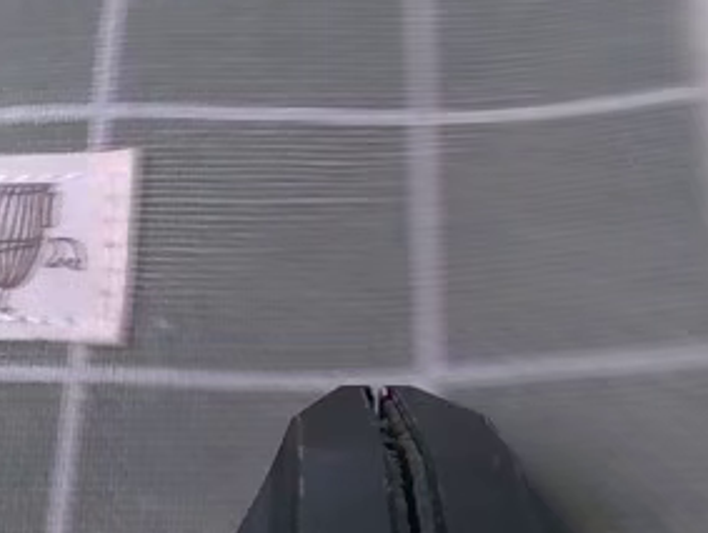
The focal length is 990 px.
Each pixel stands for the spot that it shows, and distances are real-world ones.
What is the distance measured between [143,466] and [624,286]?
2.03 inches

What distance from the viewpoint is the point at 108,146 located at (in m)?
0.118

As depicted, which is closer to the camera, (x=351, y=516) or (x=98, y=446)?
(x=351, y=516)

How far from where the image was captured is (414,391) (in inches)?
3.60

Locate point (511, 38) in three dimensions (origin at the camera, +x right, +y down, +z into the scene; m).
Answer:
(0.018, -0.027, 0.122)

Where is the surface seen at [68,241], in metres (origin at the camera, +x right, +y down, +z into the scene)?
(-0.032, -0.003, 0.111)

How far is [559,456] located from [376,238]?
31 millimetres

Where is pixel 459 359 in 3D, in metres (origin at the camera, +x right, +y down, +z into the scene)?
(0.010, 0.009, 0.100)

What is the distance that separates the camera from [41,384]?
0.102m

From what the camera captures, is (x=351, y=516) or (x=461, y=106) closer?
(x=351, y=516)

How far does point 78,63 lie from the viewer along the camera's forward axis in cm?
12.5

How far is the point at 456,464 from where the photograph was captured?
3.01 inches

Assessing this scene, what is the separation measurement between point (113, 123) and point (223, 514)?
0.169ft

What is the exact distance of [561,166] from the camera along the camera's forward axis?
111 millimetres

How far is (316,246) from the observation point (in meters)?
0.109

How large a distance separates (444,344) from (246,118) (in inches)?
1.49

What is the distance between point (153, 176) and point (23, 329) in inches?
0.93

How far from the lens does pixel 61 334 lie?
0.344 ft

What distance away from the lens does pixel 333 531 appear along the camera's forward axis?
0.068 meters

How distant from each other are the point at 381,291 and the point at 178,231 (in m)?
0.024
